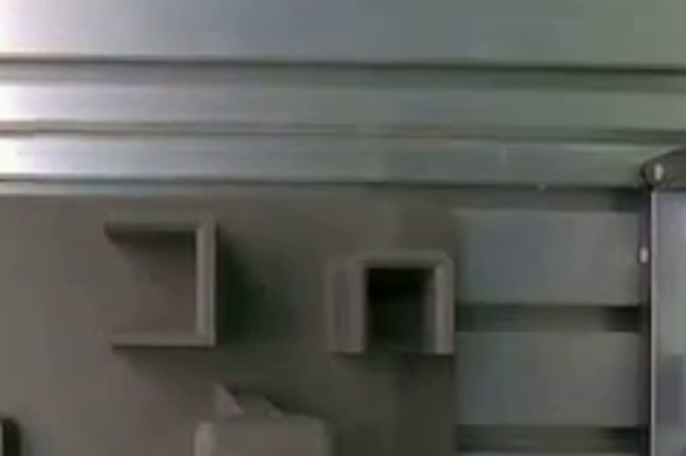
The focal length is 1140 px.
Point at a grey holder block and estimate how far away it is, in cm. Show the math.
Position in the image: (387, 298)
Edges: (330, 303), (453, 303)
Span in pixels = 453 - 330 = 123 px
Actual span ≈ 3.6 cm
Depth = focal length × actual span / span in pixels = 1140 × 3.6 / 123 = 33.4 cm
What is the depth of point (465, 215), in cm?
37.7
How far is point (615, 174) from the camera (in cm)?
37.8
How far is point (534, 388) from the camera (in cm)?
37.6
